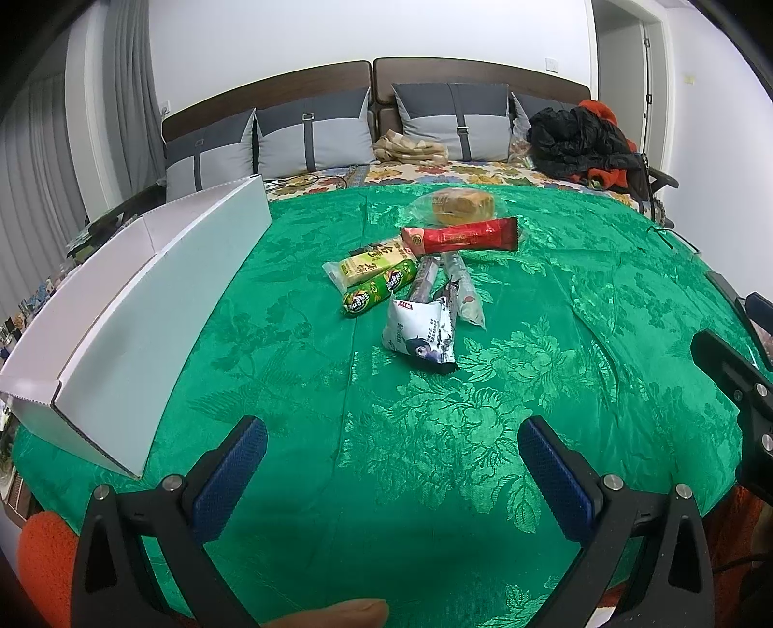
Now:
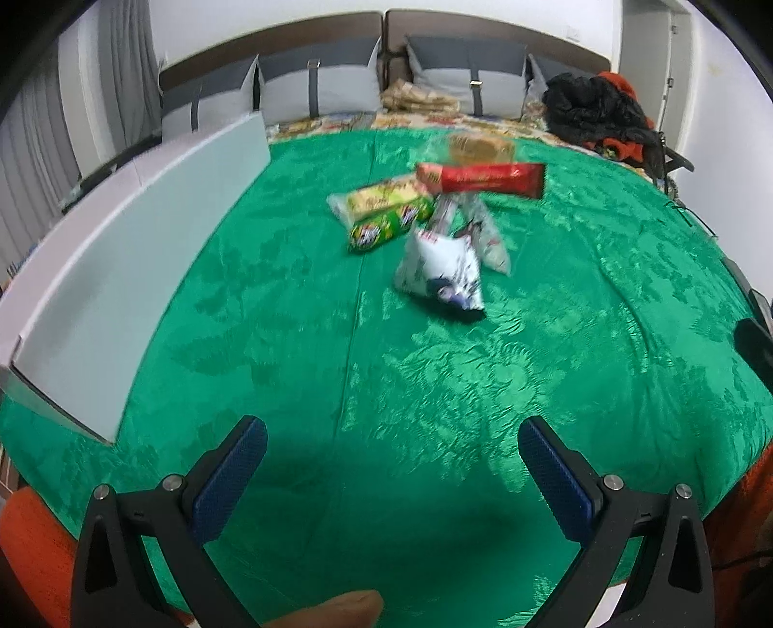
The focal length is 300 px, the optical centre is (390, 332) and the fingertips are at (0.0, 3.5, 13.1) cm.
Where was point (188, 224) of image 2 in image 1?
[201, 289]
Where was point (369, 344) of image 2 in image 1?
[361, 396]
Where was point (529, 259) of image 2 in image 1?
[504, 309]
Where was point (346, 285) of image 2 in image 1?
[341, 346]
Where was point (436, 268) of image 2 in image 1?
[413, 331]
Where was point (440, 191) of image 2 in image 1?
[423, 253]
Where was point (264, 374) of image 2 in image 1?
[274, 423]
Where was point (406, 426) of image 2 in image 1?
[391, 462]
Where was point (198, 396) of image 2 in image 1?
[218, 440]
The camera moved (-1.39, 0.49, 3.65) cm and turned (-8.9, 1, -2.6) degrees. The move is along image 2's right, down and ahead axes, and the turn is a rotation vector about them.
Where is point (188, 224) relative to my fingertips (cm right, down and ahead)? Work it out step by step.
Same point in image 1: (201, 289)
Lens distortion: too large to triangulate
Depth ≈ 23.5 cm
Right of the camera ≈ -20.1 cm
Down from the camera ≈ -10.8 cm
From the fingertips = (right, down, depth) - fingertips = (-20.1, -10.8, 23.5) - (0.0, 3.5, 13.1) = (-20.1, -14.3, 10.4) cm
Between the fingers? no
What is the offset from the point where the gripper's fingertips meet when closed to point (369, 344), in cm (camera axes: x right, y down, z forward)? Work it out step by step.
Same point in image 1: (361, 396)
Lens distortion: too large to triangulate
Depth ≈ 18.5 cm
Right of the camera = (x - centre x) · depth / focal length = (369 - 390) · 18.5 / 300 = -1.3 cm
Down from the camera = (y - centre y) · depth / focal length = (344 - 332) · 18.5 / 300 = 0.7 cm
From the fingertips = (right, down, depth) - fingertips = (-1.3, 0.7, 18.5) - (0.0, 3.5, 13.1) = (-1.3, -2.8, 5.4) cm
Between the fingers? no
